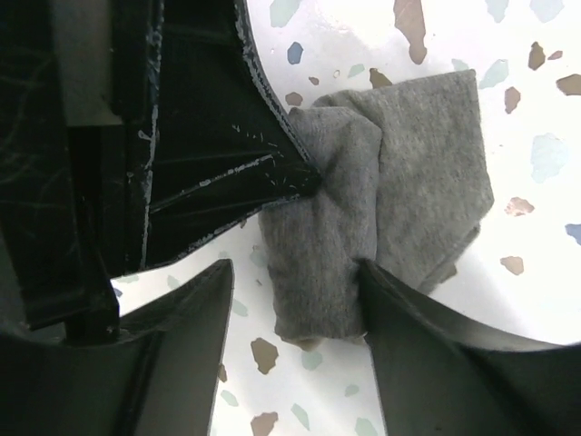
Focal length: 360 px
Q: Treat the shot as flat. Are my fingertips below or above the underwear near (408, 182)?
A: In the shot, the fingertips are below the underwear near (408, 182).
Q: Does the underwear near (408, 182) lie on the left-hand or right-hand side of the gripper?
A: Should be right.
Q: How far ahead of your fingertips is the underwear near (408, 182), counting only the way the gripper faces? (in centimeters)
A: The underwear near (408, 182): 2.6 centimeters.
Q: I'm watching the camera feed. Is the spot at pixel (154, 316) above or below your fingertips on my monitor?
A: In the photo, the spot at pixel (154, 316) is below the fingertips.
